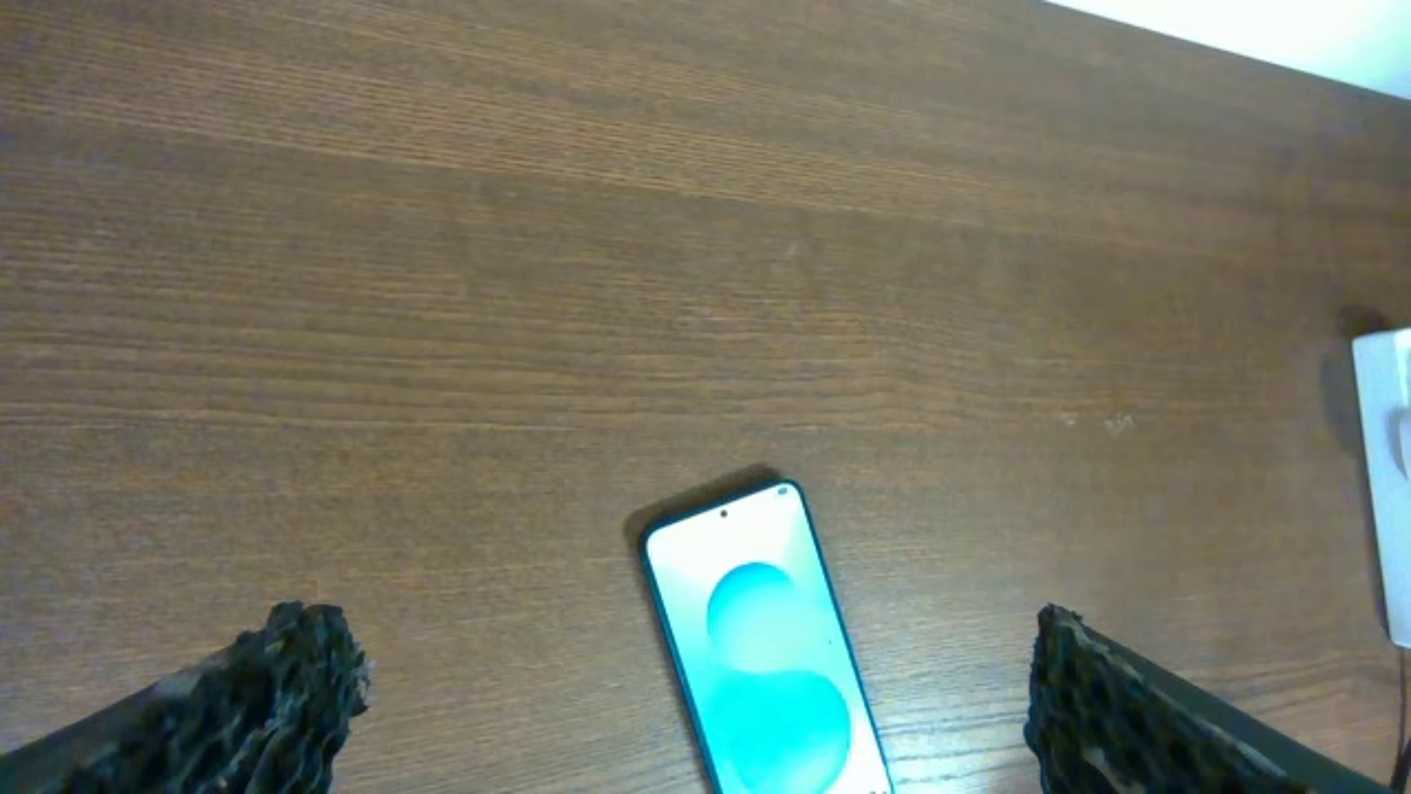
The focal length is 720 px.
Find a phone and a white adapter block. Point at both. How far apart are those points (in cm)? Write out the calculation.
Phone: at (733, 559), depth: about 29.8 cm
White adapter block: at (1379, 349), depth: about 47.4 cm
Offset in the image plane: about 45.0 cm
Depth offset = 47.4 - 29.8 = 17.6 cm
Total distance = sqrt(offset in the image plane^2 + depth offset^2) = sqrt(45.0^2 + 17.6^2) = 48.3 cm
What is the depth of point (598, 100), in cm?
31.3
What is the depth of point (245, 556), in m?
0.245
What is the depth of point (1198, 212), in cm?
44.7
